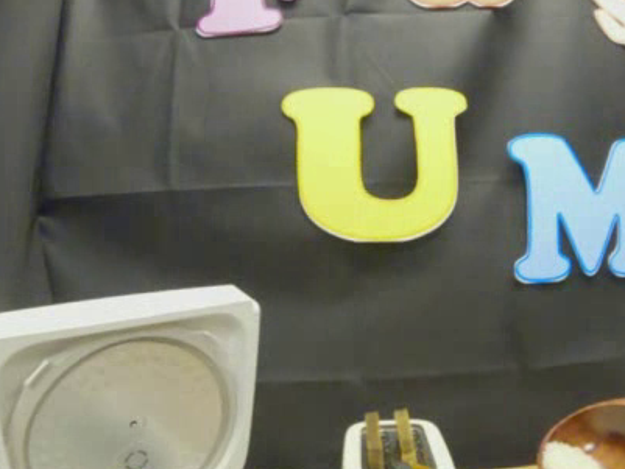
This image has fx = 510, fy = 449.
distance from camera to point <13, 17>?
0.844 metres

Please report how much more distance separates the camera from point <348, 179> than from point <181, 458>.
0.535 metres

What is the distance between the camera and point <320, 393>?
0.954 metres

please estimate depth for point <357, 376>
0.954 metres

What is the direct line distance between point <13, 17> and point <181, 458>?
1.037 metres

